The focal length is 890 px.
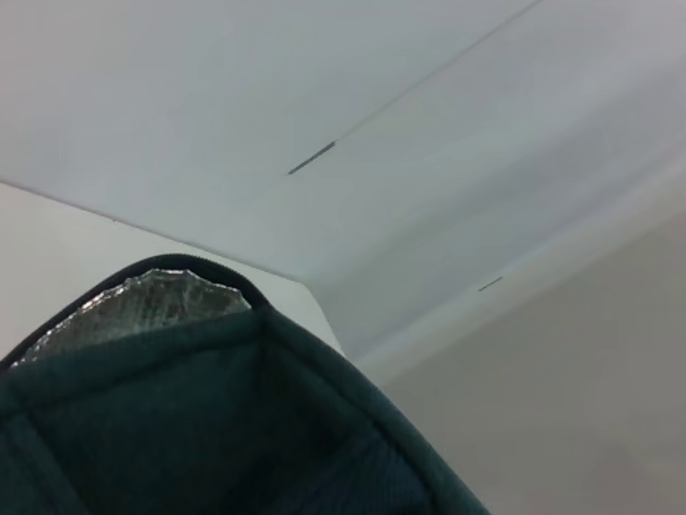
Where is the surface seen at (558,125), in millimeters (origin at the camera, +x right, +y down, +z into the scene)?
(200, -123, 848)

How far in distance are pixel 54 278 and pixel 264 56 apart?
0.177 m

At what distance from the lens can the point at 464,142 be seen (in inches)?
30.67

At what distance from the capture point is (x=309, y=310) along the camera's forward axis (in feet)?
2.983

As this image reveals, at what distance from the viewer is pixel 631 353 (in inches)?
59.57

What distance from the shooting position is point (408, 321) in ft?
4.261

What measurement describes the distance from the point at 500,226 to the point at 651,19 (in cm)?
38.4

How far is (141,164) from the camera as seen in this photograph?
561mm

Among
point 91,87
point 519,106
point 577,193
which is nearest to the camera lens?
point 91,87

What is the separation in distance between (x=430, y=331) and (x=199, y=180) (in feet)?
2.831

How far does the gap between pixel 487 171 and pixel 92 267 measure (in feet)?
1.471

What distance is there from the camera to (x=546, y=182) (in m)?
0.997

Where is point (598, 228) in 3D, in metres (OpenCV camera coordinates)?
(0.371, -0.041, 1.319)

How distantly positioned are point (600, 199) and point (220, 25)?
0.804 m

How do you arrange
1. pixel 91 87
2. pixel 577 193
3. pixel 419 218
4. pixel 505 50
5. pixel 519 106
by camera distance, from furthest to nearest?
1. pixel 577 193
2. pixel 419 218
3. pixel 519 106
4. pixel 505 50
5. pixel 91 87

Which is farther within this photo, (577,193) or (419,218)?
(577,193)

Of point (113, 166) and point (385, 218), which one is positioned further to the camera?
point (385, 218)

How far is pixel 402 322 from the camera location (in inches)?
50.95

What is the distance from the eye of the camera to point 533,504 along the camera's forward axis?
5.071 ft

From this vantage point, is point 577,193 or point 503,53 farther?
point 577,193

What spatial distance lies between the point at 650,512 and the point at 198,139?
1208mm

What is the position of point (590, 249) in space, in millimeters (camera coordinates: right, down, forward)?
(390, -12, 1433)

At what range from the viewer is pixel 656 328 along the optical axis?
4.937ft
